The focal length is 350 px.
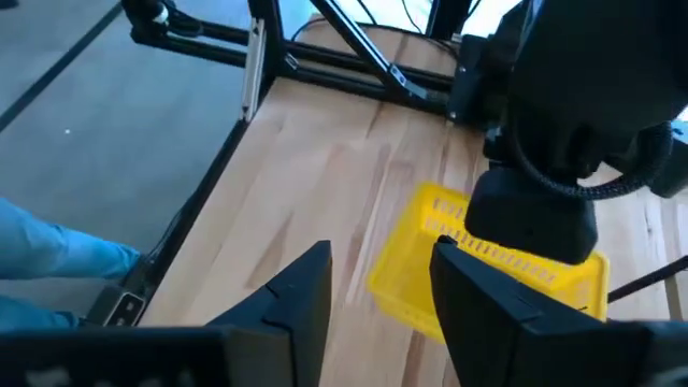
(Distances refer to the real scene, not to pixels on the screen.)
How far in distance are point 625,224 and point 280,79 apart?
57.2 cm

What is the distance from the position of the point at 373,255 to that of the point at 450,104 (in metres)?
0.269

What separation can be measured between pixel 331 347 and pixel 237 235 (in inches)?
7.42

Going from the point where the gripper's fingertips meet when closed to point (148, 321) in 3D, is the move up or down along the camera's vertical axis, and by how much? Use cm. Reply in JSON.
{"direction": "down", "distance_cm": 13.2}

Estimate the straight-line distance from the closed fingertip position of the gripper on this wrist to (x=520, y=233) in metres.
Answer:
0.113

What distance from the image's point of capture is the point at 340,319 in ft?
1.374

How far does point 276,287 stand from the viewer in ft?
0.238

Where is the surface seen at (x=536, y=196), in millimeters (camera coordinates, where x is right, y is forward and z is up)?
(95, 178, -1)

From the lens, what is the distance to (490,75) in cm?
51.8

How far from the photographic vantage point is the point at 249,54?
0.529m

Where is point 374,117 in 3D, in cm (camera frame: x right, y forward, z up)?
(3.9, 56.6, 12.5)

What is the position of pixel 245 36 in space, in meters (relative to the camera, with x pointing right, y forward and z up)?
(-0.187, 0.621, 0.284)

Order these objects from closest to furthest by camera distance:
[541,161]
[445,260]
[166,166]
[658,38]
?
1. [445,260]
2. [658,38]
3. [541,161]
4. [166,166]

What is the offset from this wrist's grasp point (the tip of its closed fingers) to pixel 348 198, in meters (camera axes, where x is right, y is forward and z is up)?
(-0.013, 0.387, 0.014)

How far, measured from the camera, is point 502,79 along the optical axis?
1.681 ft

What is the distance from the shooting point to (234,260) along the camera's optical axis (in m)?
0.450

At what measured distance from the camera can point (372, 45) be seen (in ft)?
1.664

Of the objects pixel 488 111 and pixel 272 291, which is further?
pixel 488 111

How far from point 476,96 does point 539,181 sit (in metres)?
0.410

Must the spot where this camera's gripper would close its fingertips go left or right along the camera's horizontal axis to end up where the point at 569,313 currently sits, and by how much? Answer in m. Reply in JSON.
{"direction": "right", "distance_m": 0.030}

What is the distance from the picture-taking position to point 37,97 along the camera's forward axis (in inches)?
66.25

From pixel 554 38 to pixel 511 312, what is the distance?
131mm

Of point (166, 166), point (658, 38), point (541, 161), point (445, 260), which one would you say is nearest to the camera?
point (445, 260)

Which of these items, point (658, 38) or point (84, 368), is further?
point (658, 38)

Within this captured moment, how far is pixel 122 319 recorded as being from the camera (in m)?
0.381

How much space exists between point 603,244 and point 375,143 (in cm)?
34.5

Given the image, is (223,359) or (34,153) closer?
(223,359)
